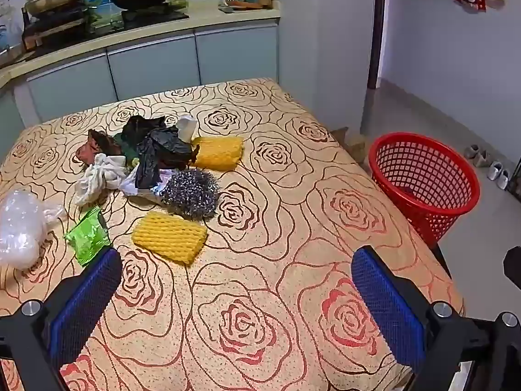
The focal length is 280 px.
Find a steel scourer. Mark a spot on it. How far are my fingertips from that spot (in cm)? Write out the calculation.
Where the fingertips would meet: pixel (234, 245), depth: about 13.1 cm
Steel scourer: pixel (189, 194), depth: about 31.7 cm
Ahead = object depth - fingertip depth = 31.7 - 13.1 = 18.6 cm
Right of the fingertips: about -5.0 cm
Down from the fingertips: about -0.9 cm
Total distance = sqrt(ahead^2 + right^2 + down^2) = sqrt(18.6^2 + (-5.0)^2 + (-0.9)^2) = 19.3 cm
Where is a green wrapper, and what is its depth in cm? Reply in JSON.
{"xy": [88, 236], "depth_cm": 28.6}
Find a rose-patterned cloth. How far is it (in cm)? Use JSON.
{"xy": [235, 325], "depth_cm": 22.3}
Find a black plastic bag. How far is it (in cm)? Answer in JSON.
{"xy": [152, 146], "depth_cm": 34.2}
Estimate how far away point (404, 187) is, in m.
0.50
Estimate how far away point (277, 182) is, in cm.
37.1
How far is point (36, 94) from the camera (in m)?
0.93
